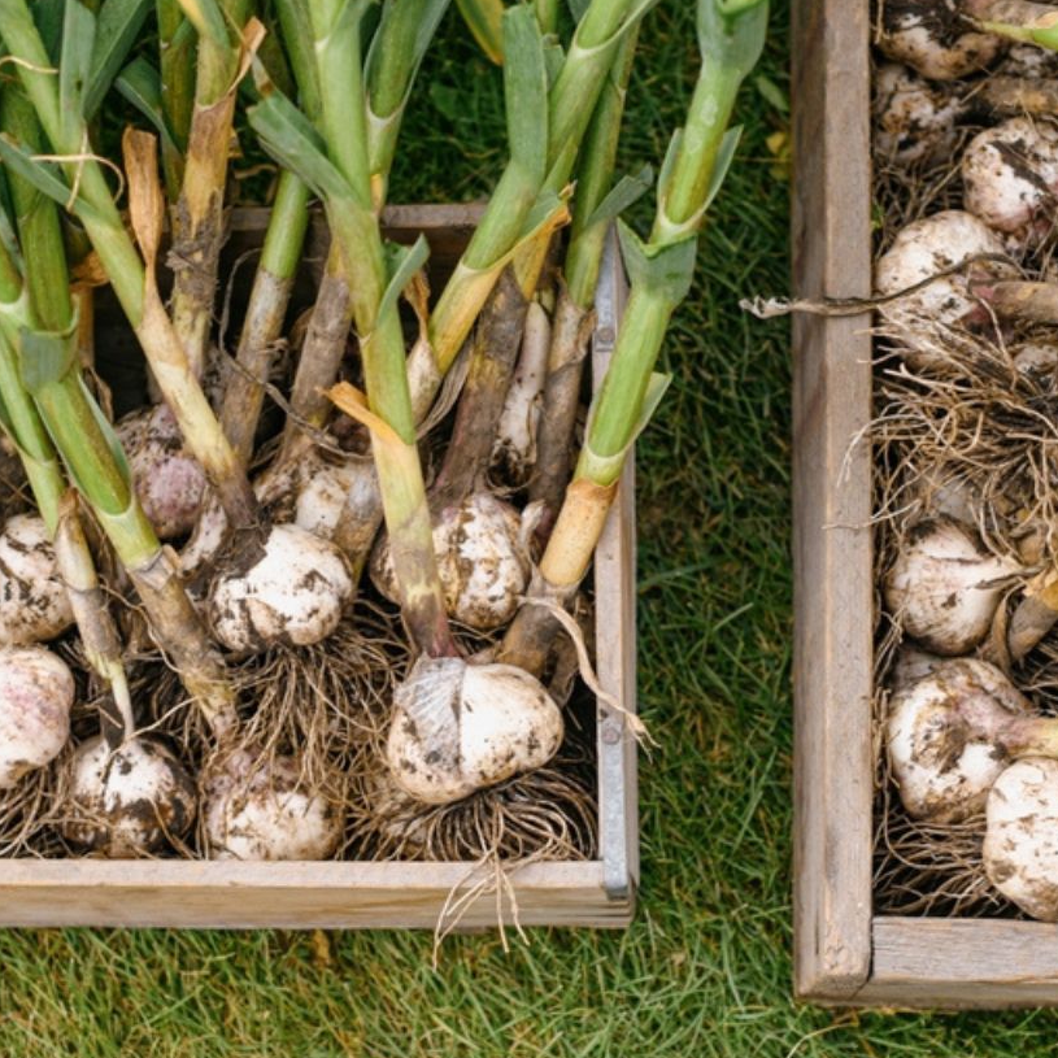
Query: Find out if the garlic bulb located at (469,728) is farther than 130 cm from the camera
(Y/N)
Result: N
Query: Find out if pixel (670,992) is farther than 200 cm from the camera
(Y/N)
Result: N
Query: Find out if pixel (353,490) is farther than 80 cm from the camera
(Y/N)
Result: Y
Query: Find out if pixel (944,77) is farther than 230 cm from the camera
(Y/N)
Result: N
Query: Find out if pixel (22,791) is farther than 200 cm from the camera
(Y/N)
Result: N
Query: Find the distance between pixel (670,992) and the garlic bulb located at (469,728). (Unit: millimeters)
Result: 213
